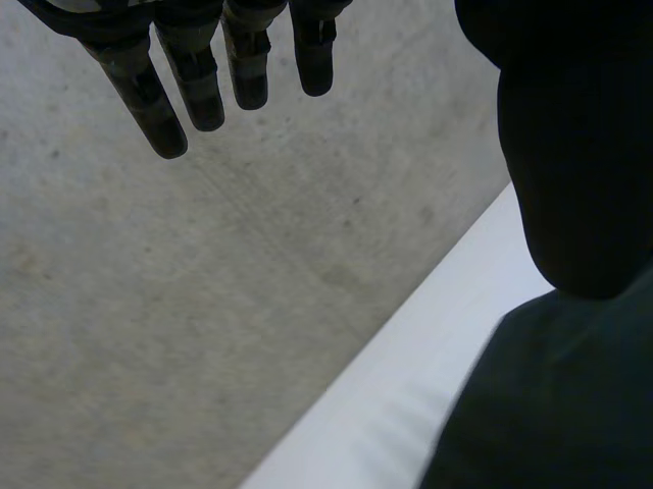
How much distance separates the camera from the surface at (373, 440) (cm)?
39.4 centimetres or so.
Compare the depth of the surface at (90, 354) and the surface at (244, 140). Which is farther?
The surface at (244, 140) is farther.
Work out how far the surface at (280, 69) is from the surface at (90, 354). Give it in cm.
It comes to 48.3 centimetres.
